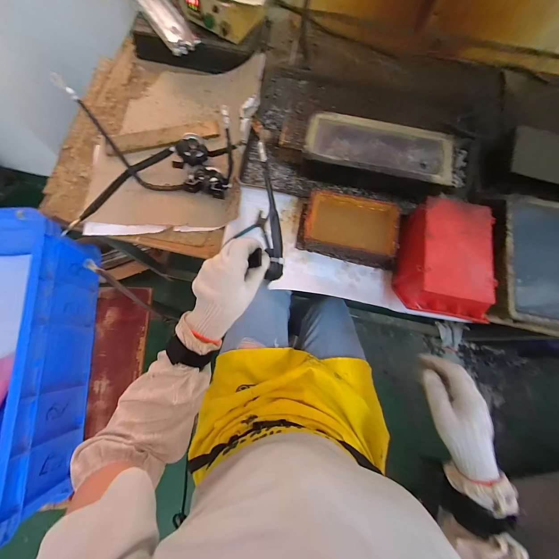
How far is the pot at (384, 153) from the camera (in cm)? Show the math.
Endpoints: (304, 138), (465, 168)
Physical size: about 39.9 cm
Size in the image = sqrt((465 - 304)^2 + (168 - 138)^2) = 164 px
Focal length: about 260 px
Depth = focal length * physical size / size in the image = 260 * 39.9 / 164 = 63.3 cm
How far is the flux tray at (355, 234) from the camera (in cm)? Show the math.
Endpoints: (300, 219), (398, 238)
Physical size: about 23.1 cm
Size in the image = sqrt((398 - 300)^2 + (238 - 219)^2) = 100 px
Depth = focal length * physical size / size in the image = 260 * 23.1 / 100 = 60.1 cm
